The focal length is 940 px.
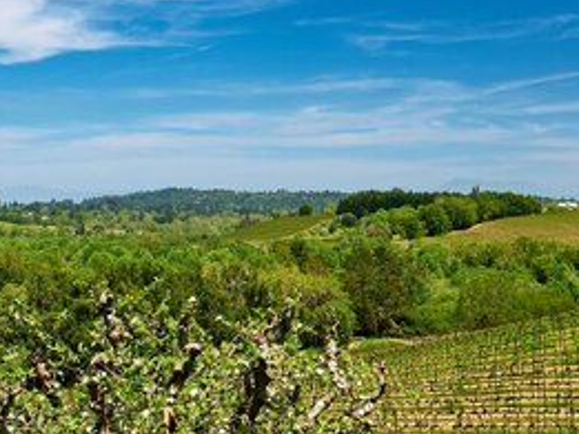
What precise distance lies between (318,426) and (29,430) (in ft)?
14.8

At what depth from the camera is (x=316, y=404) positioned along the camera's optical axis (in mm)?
14635

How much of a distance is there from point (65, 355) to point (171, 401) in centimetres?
221

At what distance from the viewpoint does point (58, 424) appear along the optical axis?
47.5 feet

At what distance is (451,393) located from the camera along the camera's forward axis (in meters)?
78.4

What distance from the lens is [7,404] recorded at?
1451cm

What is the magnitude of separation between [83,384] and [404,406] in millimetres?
62343

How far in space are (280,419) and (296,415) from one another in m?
0.29

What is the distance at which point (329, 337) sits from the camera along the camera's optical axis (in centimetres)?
1422

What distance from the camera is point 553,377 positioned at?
79.0 m

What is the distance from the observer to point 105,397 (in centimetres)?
1433

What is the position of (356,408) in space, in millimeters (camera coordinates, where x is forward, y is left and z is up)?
(15010, -1065, -3091)

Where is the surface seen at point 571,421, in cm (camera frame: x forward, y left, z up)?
(6413, -1927, -1410)

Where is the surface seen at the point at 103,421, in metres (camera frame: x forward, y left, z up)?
(14.36, 2.87, -3.17)

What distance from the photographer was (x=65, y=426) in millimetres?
14100

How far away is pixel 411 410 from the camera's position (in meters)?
71.5
